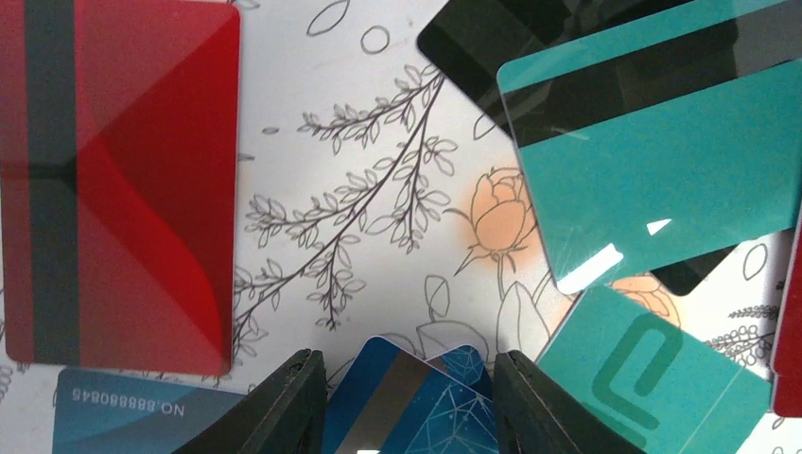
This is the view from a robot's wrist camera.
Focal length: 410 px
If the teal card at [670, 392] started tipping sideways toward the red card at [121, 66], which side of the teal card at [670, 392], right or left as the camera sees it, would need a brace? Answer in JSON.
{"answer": "left"}

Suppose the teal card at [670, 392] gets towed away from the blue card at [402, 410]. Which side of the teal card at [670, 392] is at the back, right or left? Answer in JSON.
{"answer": "left"}

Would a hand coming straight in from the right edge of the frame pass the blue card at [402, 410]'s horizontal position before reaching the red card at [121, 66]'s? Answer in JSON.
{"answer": "yes"}

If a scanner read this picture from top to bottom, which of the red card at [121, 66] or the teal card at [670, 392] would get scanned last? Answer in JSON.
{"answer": "the teal card"}

